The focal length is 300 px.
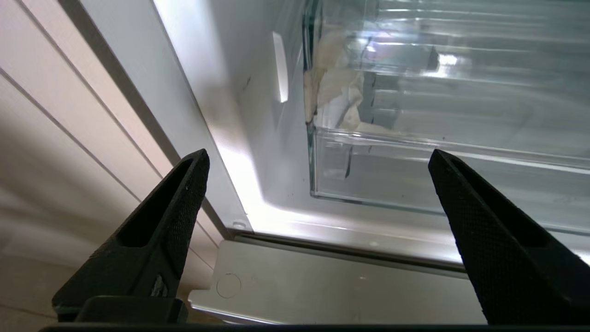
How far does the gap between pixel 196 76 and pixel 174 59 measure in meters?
0.011

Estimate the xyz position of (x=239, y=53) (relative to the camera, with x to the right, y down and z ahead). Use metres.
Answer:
(-0.027, -0.053, 0.141)

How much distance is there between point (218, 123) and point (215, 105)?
0.014 m

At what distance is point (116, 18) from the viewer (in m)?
0.116

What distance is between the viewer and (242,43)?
0.140 metres

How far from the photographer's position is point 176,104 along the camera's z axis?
6.05 inches

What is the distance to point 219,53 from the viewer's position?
0.131 m

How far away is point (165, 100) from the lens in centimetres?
15.2

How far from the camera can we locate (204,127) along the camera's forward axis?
0.168m

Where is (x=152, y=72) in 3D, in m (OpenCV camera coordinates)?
(-0.066, -0.043, 0.137)

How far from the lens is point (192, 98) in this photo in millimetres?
150

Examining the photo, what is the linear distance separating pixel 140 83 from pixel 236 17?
2.20 inches

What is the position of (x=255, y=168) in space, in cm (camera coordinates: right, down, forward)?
(-2.7, 0.2, 19.6)

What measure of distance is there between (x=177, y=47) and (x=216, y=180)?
3.97 inches

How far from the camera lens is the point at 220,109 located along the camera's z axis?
153 mm

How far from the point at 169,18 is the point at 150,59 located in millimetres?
24

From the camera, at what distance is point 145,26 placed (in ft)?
0.388
